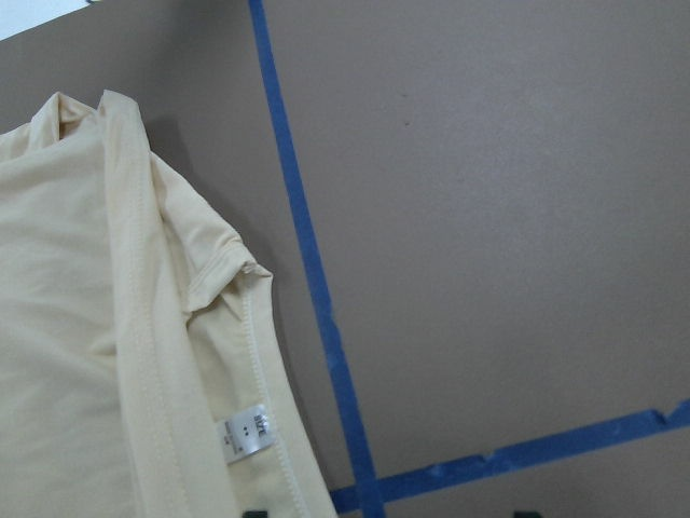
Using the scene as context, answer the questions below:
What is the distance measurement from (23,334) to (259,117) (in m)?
0.195

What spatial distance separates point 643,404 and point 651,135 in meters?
0.137

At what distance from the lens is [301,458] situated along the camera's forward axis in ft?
0.737

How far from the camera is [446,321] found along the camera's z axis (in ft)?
0.796

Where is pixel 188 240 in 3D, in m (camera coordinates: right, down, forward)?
(-0.093, -0.010, 0.293)

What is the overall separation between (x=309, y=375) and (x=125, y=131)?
197 mm

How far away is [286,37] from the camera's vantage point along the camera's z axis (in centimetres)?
34.3

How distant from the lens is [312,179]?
0.293 m

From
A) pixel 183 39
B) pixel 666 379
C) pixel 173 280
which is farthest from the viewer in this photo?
pixel 183 39

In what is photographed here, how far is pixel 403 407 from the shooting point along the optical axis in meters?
0.231

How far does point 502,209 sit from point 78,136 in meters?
0.276

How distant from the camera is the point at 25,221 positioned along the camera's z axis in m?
0.330

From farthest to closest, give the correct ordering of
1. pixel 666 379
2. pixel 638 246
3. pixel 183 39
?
pixel 183 39 → pixel 638 246 → pixel 666 379

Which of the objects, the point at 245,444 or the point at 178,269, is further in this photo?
the point at 178,269

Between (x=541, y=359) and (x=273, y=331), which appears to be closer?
(x=541, y=359)

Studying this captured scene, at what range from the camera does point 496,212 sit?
0.851 feet

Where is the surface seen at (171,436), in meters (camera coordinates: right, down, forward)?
(-0.086, 0.088, 0.245)

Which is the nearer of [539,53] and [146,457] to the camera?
[146,457]

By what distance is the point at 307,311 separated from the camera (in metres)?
0.262

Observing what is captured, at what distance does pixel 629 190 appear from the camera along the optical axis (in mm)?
248

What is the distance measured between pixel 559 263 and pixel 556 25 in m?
0.154

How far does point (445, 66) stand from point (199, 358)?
0.731 ft

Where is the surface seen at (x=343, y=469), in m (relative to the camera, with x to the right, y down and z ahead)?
(-0.001, 0.096, 0.226)
